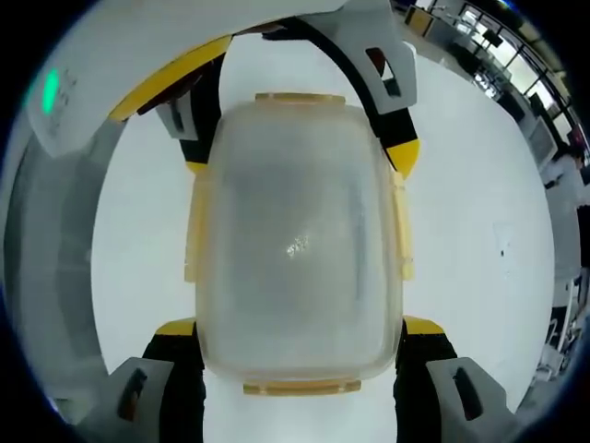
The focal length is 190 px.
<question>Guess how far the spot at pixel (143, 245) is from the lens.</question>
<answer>Approximately 15.7 cm.</answer>
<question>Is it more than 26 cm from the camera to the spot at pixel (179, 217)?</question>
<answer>Nope.</answer>
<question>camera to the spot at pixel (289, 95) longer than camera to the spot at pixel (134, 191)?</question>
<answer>Nope.</answer>
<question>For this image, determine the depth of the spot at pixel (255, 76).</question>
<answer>Somewhere near 21.0 cm.</answer>
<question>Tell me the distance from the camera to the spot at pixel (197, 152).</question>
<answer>About 10.5 cm from the camera.</answer>
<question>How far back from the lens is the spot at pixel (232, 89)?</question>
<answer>It's roughly 20.2 cm from the lens.</answer>
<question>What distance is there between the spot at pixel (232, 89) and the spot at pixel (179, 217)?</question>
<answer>Straight line: 17.8 cm.</answer>
